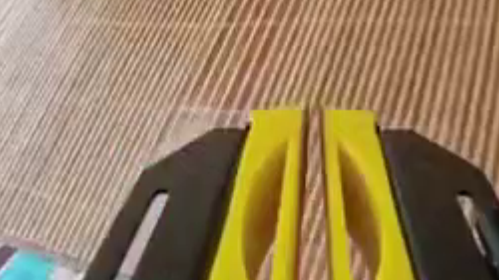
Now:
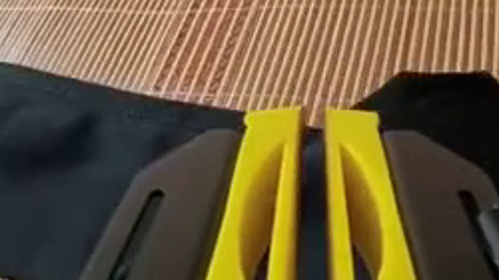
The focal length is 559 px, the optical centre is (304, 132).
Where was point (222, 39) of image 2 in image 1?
out of view
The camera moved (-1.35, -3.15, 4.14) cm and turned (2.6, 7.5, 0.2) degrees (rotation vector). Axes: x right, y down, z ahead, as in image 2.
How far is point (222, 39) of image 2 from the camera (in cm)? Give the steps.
Same point in image 1: out of view, so can't triangulate
Depth by eye ≈ 42.8 cm
